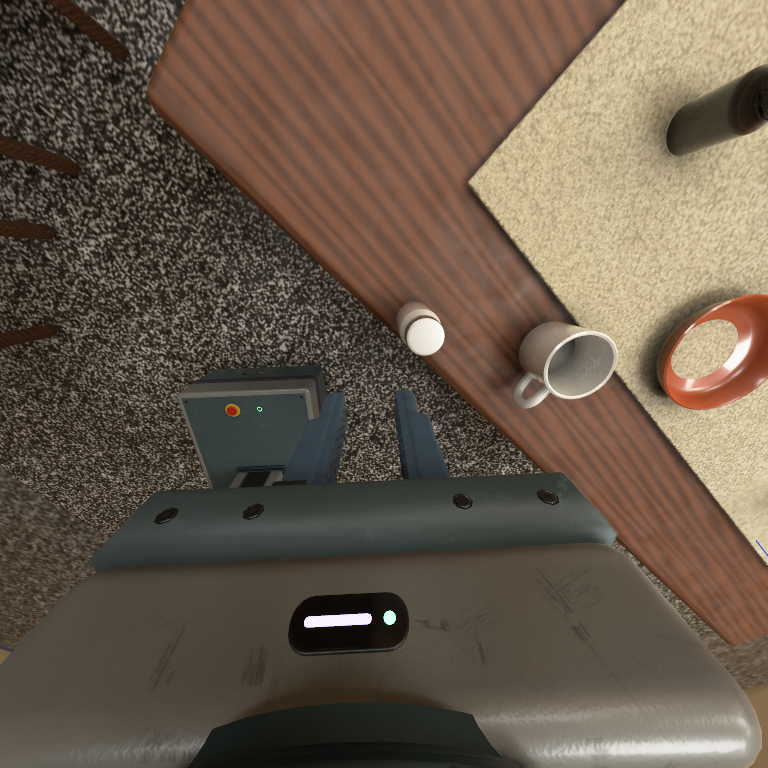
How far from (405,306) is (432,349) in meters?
0.080

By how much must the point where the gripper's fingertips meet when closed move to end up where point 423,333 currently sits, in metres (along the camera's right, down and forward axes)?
(0.043, -0.058, 0.087)

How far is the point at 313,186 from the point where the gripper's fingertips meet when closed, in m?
0.249

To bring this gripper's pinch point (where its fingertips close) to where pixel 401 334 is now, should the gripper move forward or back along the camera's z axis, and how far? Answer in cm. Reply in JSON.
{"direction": "forward", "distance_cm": 11.5}

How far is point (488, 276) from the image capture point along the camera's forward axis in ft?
1.041

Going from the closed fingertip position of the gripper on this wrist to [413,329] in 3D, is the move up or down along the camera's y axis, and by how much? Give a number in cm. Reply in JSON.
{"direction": "up", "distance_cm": 6.2}

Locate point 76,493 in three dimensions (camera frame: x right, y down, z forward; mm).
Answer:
(-1537, 547, 1396)

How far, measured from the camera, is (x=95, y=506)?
1432 mm

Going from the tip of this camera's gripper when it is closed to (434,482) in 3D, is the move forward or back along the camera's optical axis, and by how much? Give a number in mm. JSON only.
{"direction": "back", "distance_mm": 90}

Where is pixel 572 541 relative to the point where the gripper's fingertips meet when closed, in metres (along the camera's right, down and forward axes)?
(0.048, 0.020, -0.104)

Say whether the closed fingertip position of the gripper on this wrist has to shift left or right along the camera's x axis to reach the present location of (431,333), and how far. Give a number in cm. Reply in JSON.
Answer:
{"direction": "right", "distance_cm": 5.0}

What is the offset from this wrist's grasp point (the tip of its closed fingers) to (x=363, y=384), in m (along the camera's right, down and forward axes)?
(-0.080, -0.011, 1.031)

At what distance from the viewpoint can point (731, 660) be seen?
2.212 metres

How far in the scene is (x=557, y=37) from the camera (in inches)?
9.50

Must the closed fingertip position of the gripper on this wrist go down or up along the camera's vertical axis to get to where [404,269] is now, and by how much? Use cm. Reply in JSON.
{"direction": "up", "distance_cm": 14.1}

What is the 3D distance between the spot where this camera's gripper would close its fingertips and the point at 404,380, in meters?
1.033

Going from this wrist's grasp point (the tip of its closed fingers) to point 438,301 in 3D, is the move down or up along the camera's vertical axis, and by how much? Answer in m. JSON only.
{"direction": "up", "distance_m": 0.110}

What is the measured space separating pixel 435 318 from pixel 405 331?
0.116 ft

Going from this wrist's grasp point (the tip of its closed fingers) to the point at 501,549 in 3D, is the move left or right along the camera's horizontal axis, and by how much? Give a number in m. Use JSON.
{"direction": "right", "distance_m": 0.032}

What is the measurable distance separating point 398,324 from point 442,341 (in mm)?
63
